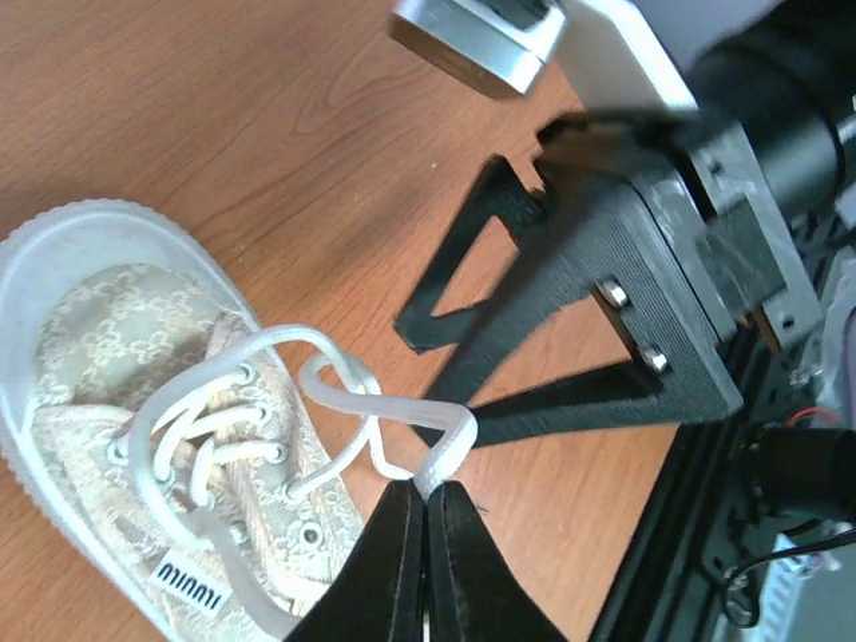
Which vertical line of a 3x3 composition grid lies farther from the shoe: right or left? Right
Which side border of the image, right or left, has more space between it and the shoe? Right
